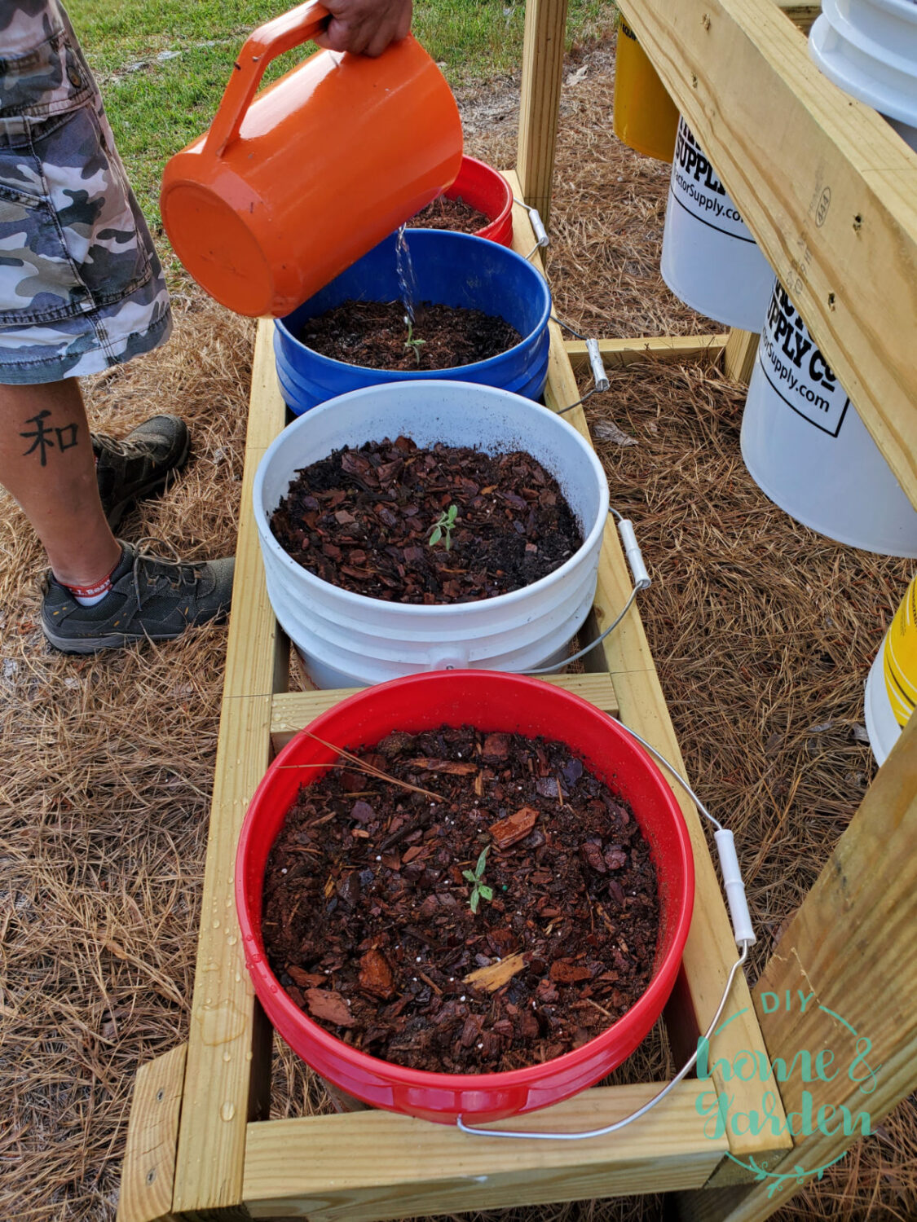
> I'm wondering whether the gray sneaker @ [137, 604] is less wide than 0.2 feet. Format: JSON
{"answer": false}
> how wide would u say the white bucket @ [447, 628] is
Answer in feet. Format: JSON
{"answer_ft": 1.0}
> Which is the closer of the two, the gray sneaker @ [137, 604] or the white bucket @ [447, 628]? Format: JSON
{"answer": "white bucket"}
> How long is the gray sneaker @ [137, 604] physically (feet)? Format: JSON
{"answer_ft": 0.8}
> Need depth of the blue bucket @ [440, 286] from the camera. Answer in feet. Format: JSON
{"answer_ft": 4.5}
